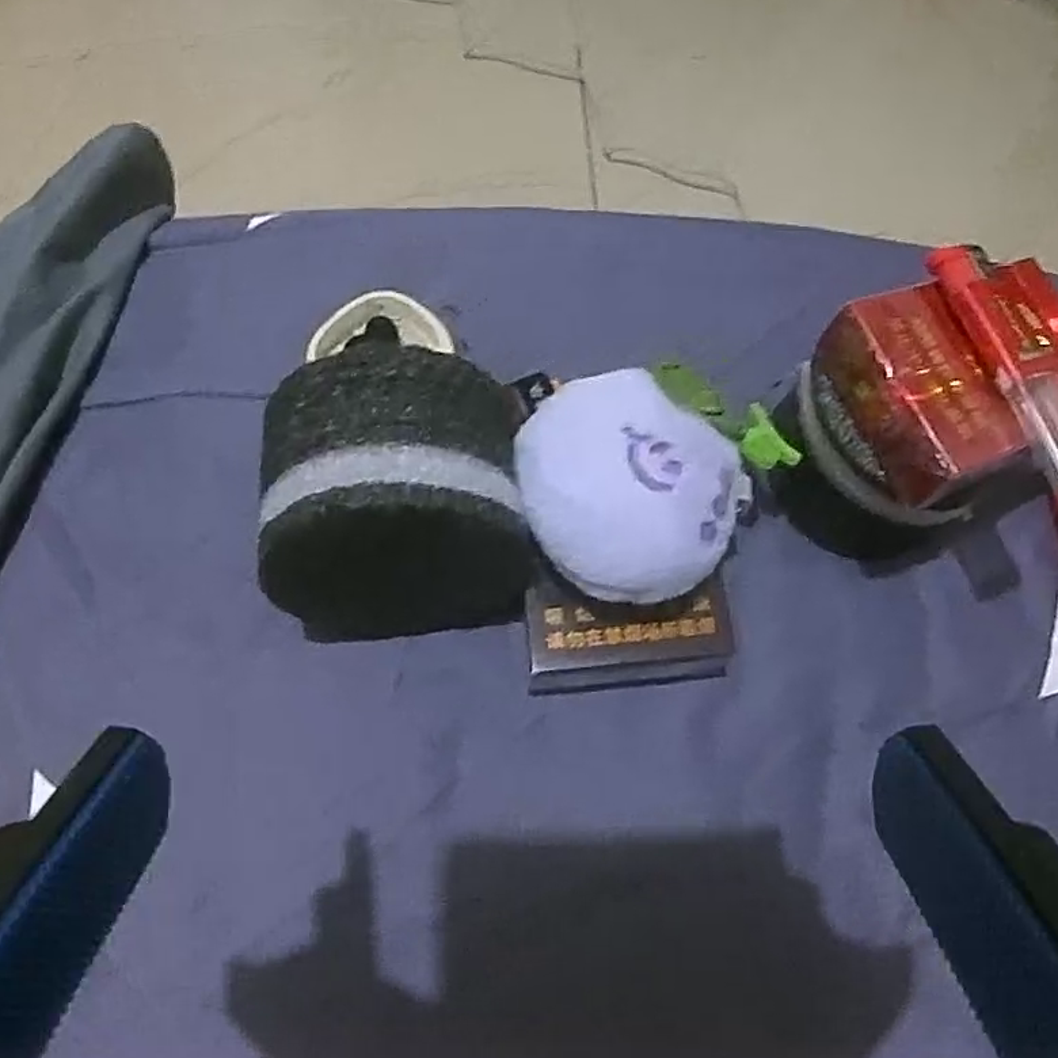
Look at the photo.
Suppose a robot labels objects in order along a horizontal pass, and the lilac plush ball gets a later label than the black knitted hat. Did it start at the right or left?
(A) left (B) right
Answer: A
In this photo, which edge of the lilac plush ball faces toward the black knitted hat: left or right?
(A) left (B) right
Answer: A
